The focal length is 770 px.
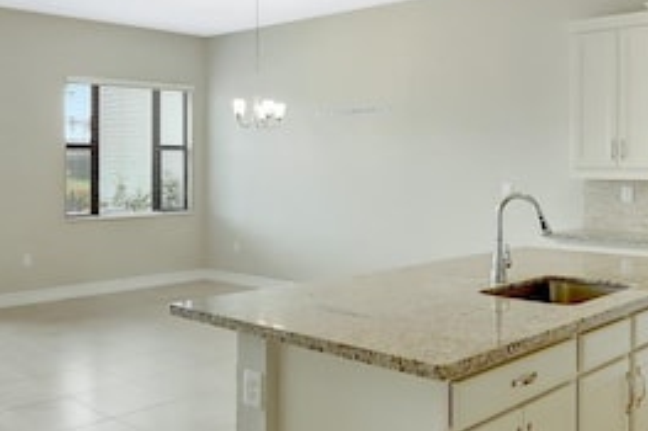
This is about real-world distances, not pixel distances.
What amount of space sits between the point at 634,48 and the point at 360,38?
2.53 meters

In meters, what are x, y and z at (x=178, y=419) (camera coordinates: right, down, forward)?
(-0.79, 1.09, 4.08)

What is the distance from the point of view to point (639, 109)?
18.4ft

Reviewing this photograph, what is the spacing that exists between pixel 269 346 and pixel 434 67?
488 centimetres

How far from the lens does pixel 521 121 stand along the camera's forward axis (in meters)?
6.39

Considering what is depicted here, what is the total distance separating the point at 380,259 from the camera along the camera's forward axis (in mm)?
7300

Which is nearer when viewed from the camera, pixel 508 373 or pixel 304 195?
pixel 508 373

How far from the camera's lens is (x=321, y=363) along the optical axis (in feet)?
7.62

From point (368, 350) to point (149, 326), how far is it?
4527mm

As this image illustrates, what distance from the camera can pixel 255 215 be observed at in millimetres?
8347

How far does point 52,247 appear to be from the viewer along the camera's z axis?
7273 millimetres

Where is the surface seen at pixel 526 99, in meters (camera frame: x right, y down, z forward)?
(1.54, -0.92, 6.35)

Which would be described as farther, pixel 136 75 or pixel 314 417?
pixel 136 75

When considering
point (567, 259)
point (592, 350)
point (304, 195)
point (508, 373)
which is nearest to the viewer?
point (508, 373)

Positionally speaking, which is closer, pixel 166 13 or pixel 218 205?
pixel 166 13

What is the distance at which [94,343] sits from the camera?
18.5ft

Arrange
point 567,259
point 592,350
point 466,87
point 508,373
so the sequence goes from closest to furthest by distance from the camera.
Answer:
1. point 508,373
2. point 592,350
3. point 567,259
4. point 466,87

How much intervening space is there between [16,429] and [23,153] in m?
3.82

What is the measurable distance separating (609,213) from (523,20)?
1628 mm

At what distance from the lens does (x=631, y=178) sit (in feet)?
18.7

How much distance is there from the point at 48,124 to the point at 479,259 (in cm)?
486

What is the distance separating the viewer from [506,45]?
642 centimetres

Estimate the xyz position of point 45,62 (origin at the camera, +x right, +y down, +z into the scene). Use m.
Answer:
(-2.71, -1.49, 7.07)
